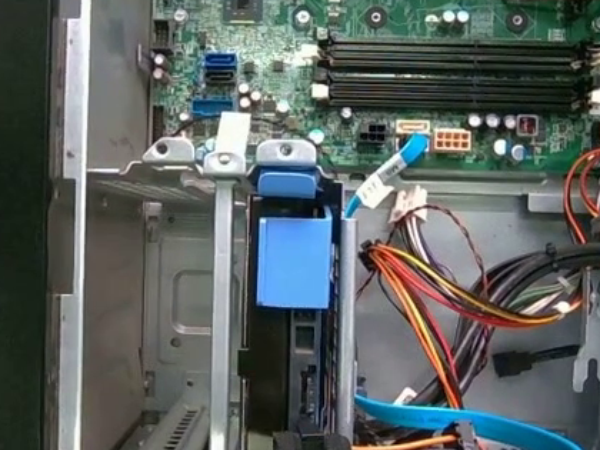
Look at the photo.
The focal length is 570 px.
**Is the camera closer to point (477,263) than to point (587,327)? (yes/no)**
No

**From the camera, how far is point (136,335)? Answer in centimetres. Answer in a sentence.**
It's 29.6 cm away.

**Point (289,16) is less than 69 cm from camera, true? (yes/no)**
Yes

